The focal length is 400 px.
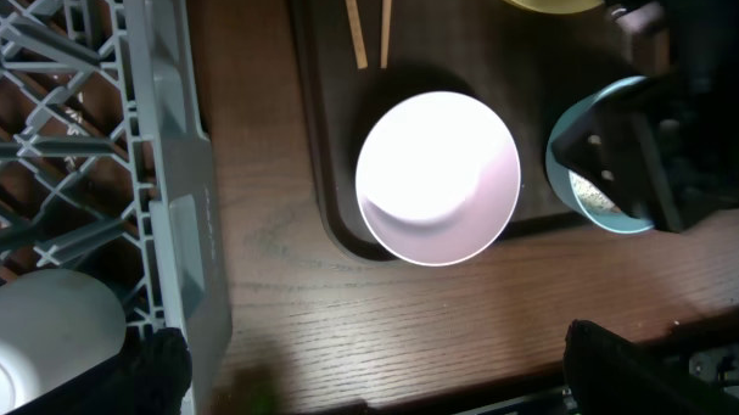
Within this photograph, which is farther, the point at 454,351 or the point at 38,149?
the point at 454,351

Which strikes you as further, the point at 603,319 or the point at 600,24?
the point at 603,319

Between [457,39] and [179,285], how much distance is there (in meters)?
0.260

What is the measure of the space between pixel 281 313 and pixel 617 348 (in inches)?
10.63

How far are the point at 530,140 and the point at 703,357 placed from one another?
0.271 metres

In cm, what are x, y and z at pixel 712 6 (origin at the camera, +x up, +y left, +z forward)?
(8.0, -13.7, 15.6)

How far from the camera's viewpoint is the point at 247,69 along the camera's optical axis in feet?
0.923

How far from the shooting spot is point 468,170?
1.021 feet

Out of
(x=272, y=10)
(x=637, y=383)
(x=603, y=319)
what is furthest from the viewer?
(x=603, y=319)

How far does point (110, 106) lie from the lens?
0.265 meters

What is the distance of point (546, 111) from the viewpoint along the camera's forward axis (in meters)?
0.330

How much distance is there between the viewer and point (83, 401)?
65 millimetres

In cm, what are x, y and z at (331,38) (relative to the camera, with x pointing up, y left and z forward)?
(12.4, 2.8, 28.9)

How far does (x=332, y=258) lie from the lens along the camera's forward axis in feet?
1.029

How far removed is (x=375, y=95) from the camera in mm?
301

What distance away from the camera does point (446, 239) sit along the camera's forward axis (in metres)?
0.303

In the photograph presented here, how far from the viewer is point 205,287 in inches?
9.50

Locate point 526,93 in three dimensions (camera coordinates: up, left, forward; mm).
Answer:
(94, -130, 324)

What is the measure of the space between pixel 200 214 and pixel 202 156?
0.042 m

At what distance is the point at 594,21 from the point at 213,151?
1.068 ft

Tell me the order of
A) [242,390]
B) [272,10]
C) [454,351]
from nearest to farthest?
[272,10]
[242,390]
[454,351]

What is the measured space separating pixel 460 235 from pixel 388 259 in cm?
6.1

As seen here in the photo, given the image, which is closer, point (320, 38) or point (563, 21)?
point (320, 38)
